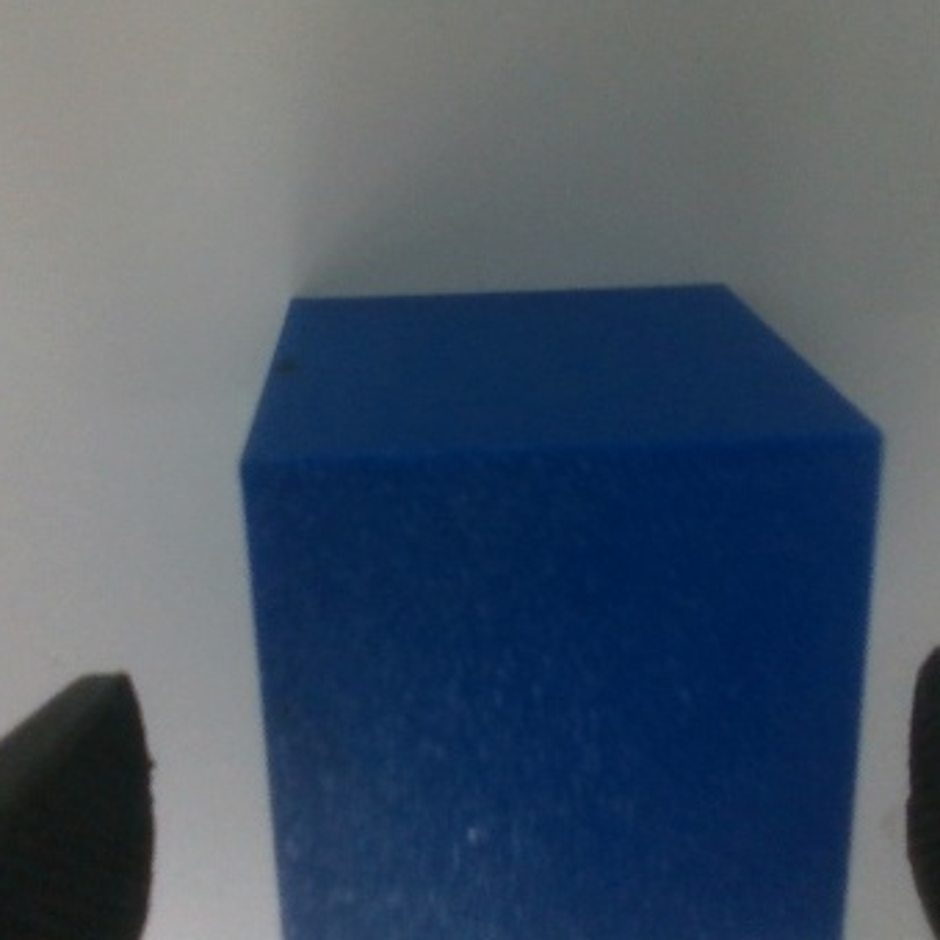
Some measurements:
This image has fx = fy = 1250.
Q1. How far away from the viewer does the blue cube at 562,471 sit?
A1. Roughly 111 millimetres from the viewpoint.

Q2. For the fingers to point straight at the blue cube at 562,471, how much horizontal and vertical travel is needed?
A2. Shift 2 millimetres to the right and 30 millimetres up.

